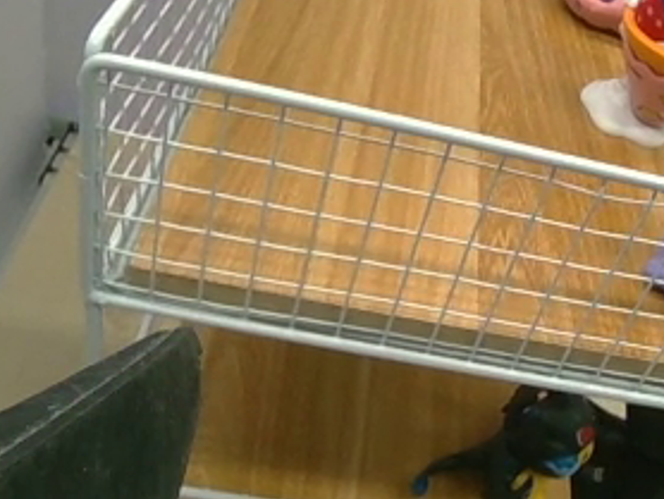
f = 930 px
Prompt: Checking: how far is point column 37, row 122 from my camera right now in centimeters? Say it as you would aloud.
Response: eighty-eight centimetres

Prompt: Distance of point column 641, row 335 from the lens in centimeters? Say it as you would aloud.
Response: twenty-seven centimetres

Prompt: how far between point column 641, row 335 and point column 20, row 68
Report lengths in centimeters. Say it as you would aloud.
Response: sixty-six centimetres

Prompt: How far does point column 560, row 385 lie from the point of view of this shot in centimeters? Say it as you would aloud.
Response: twenty-seven centimetres

Prompt: What distance separates point column 20, row 68 from the camera in centimeters? Say it as you would aloud.
Response: eighty-one centimetres

